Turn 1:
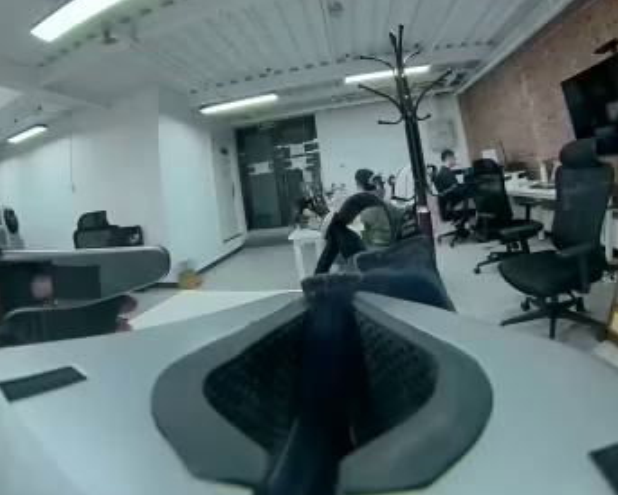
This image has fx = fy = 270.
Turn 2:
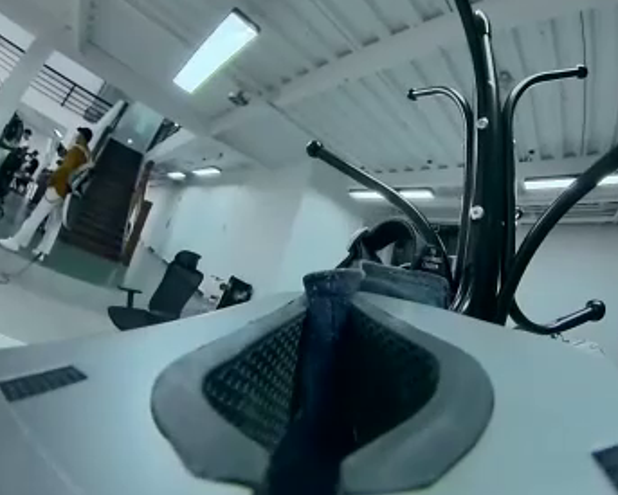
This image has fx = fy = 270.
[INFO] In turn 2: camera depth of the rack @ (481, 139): 0.22 m
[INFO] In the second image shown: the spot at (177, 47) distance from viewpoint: 2.05 m
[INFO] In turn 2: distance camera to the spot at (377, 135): 2.76 m
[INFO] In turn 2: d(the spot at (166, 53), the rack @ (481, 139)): 3.17 m
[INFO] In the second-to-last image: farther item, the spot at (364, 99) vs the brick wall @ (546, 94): the spot at (364, 99)
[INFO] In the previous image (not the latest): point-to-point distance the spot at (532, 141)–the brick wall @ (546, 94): 0.68 m
